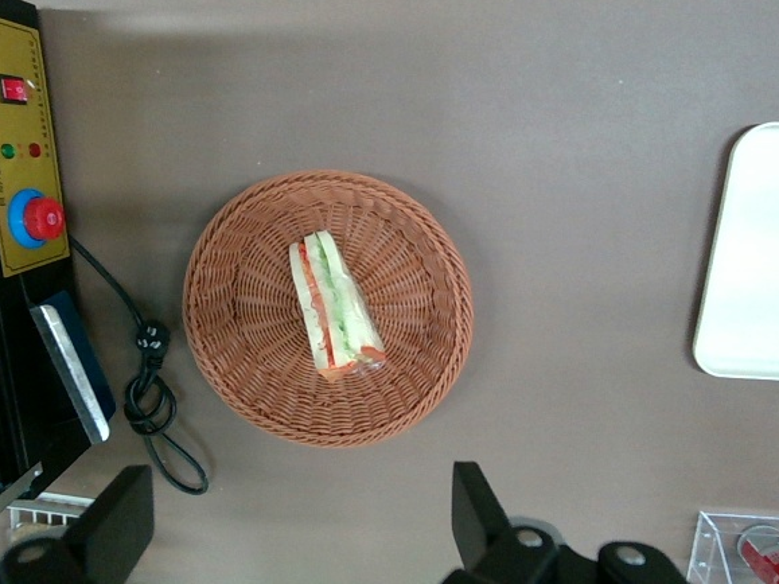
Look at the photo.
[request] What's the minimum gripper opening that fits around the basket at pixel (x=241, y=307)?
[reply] 0.289 m
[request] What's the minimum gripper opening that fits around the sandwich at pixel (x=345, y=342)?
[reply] 0.056 m
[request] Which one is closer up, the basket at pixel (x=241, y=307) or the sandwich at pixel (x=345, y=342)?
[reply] the sandwich
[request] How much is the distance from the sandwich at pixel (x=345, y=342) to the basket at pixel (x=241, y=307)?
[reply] 0.164 m
